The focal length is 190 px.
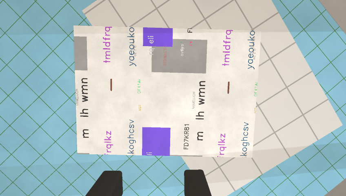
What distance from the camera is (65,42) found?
30.4 cm

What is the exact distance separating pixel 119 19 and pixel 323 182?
441 millimetres

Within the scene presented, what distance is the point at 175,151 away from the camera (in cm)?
32.4

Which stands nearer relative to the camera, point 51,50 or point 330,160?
point 51,50

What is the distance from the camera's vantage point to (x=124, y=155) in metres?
0.325

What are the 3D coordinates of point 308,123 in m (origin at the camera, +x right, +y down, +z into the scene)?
(0.227, 0.042, 0.320)

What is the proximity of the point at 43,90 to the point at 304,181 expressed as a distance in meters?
0.467

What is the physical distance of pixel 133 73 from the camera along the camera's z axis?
31.0 centimetres

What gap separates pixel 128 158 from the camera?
0.325 meters

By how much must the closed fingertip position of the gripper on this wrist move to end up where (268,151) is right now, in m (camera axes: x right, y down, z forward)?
(0.172, 0.049, 0.230)

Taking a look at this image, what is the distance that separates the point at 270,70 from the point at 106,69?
0.266 metres

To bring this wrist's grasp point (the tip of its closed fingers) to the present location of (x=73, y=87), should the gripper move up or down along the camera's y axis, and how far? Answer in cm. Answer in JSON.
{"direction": "up", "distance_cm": 5.9}

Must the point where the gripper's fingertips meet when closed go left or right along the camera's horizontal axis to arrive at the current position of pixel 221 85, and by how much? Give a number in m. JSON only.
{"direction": "right", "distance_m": 0.089}

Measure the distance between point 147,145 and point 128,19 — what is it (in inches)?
8.13

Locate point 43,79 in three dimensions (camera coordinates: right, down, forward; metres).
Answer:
(-0.210, -0.029, 0.310)

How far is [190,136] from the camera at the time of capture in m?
0.321

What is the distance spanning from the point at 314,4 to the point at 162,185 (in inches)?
15.07

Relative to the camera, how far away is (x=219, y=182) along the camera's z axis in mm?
331

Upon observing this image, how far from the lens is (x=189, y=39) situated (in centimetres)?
30.4

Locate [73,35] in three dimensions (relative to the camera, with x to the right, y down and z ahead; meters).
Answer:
(-0.158, -0.098, 0.303)

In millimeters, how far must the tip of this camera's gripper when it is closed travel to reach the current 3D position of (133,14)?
273

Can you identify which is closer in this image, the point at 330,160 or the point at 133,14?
the point at 133,14

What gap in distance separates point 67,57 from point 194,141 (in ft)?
0.814

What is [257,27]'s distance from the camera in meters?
0.303
